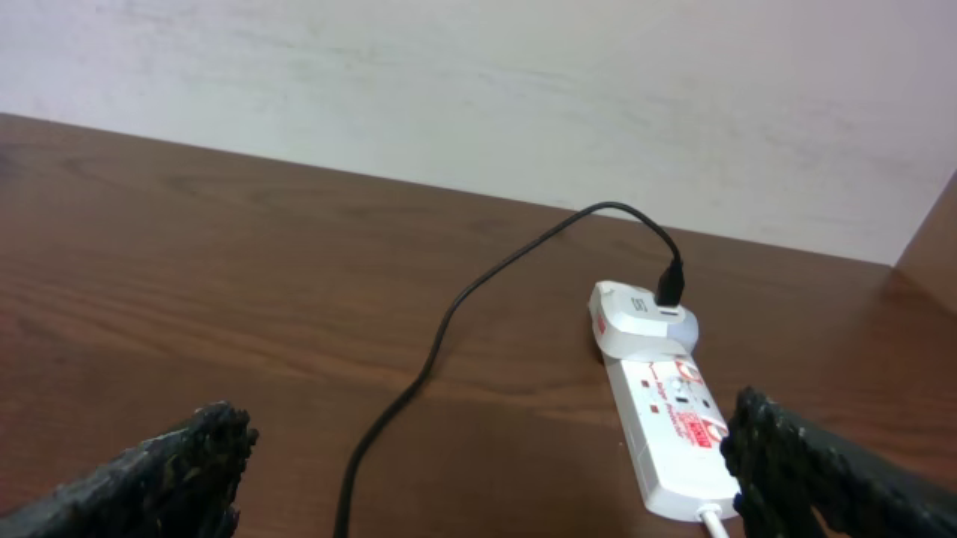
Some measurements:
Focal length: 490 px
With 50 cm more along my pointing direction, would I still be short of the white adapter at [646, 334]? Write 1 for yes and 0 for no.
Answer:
0
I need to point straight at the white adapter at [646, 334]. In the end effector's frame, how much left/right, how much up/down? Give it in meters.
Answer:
Right: 0.118 m, down: 0.111 m.
